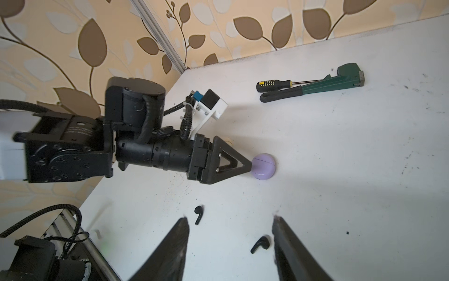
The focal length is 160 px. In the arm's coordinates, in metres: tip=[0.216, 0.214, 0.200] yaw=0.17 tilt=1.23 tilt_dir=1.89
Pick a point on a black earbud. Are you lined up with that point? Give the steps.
Black earbud: pixel (198, 210)
Going straight down, the gripper lands at: (282, 261)
Offset right in the picture ≈ -0.145 m
Offset up in the picture ≈ 0.084 m
Picture right, in the arm's axes = (cos(yaw), sin(yaw)) = (cos(0.17), sin(0.17)) = (0.986, 0.169)
Picture up, in the arm's axes = (-sin(yaw), cos(yaw)) = (-0.169, 0.986)
Move = offset right · picture right + offset up · picture up = -0.145 · (0.986, 0.169) + 0.084 · (-0.169, 0.986) = (-0.157, 0.058) m
New position = tip + move = (0.216, 0.214) + (-0.157, 0.058) = (0.059, 0.272) m
Distance to move = √((-0.157)² + 0.058²) = 0.167 m
Lined up (within 0.02 m)? 0.167 ≥ 0.02, so no
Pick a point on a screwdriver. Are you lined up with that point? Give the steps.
Screwdriver: pixel (270, 85)
Going straight down, the gripper lands at: (282, 261)
Offset right in the picture ≈ 0.055 m (measured in the arm's xy plane; from this camera angle, the point appears left of the landing spot)
Offset up in the picture ≈ 0.352 m
Picture right, in the arm's axes = (cos(yaw), sin(yaw)) = (cos(0.17), sin(0.17)) = (0.986, 0.169)
Picture up, in the arm's axes = (-sin(yaw), cos(yaw)) = (-0.169, 0.986)
Move = offset right · picture right + offset up · picture up = 0.055 · (0.986, 0.169) + 0.352 · (-0.169, 0.986) = (-0.005, 0.356) m
New position = tip + move = (0.216, 0.214) + (-0.005, 0.356) = (0.211, 0.570) m
Distance to move = √((-0.005)² + 0.356²) = 0.356 m
Lined up (within 0.02 m)? 0.356 ≥ 0.02, so no
